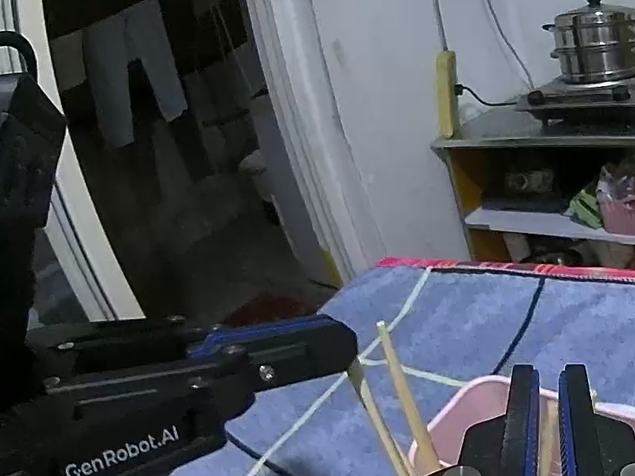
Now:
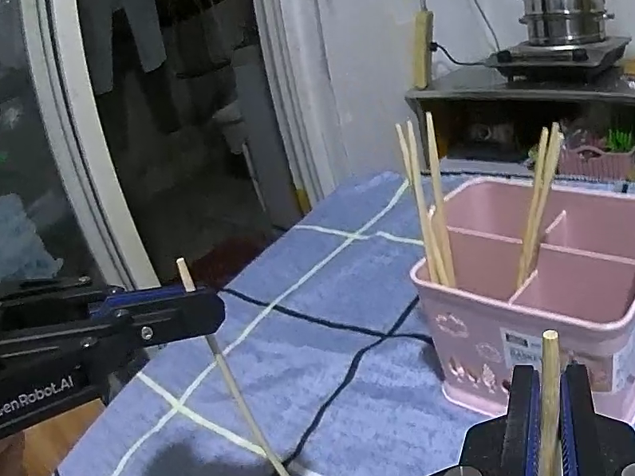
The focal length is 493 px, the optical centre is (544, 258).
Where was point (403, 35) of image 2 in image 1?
[424, 80]
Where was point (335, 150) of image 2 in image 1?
[358, 212]
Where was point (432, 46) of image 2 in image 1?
[458, 89]
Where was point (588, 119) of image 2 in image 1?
[634, 163]
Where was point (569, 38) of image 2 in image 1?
[607, 73]
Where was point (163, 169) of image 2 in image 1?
[197, 216]
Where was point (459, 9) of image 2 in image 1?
[485, 44]
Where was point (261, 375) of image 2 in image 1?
out of view
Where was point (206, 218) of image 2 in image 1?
[241, 267]
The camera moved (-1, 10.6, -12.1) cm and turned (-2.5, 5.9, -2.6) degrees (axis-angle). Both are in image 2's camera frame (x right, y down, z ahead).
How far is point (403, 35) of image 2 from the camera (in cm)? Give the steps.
Match in image 1: (424, 80)
Lens distortion: too large to triangulate
Depth by eye ≈ 129.3 cm
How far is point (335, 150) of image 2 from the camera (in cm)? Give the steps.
Match in image 1: (358, 212)
Lens distortion: too large to triangulate
Depth by eye ≈ 123.2 cm
